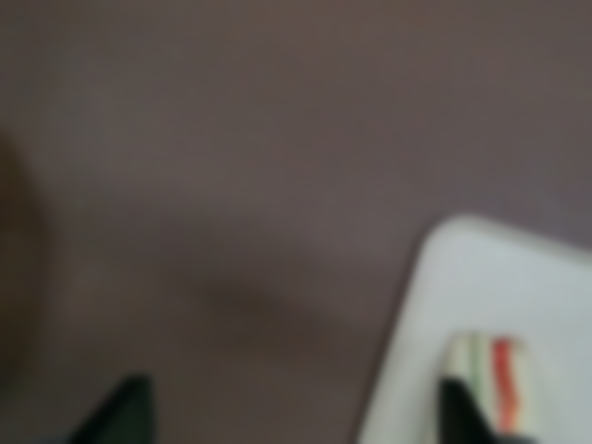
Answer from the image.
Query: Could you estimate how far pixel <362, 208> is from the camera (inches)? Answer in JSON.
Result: {"estimate_in": 14.1}
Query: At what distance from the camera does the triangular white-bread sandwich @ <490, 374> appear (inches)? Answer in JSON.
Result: {"estimate_in": 12.7}
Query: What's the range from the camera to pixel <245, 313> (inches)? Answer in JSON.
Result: {"estimate_in": 14.6}
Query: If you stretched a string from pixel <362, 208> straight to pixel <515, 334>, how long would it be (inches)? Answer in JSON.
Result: {"estimate_in": 5.7}
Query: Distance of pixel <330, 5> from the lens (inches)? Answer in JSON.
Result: {"estimate_in": 14.4}
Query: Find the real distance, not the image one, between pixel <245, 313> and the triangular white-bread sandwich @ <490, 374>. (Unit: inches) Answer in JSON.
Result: {"estimate_in": 7.2}
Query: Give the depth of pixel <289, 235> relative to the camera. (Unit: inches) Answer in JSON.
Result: {"estimate_in": 14.4}
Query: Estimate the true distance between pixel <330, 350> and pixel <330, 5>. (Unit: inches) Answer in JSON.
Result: {"estimate_in": 10.2}
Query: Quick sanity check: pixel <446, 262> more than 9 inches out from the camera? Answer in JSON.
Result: {"estimate": true}
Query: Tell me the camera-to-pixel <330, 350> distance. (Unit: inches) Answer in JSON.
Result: {"estimate_in": 14.2}
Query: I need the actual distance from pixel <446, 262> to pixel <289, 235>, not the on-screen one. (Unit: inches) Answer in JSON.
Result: {"estimate_in": 4.6}
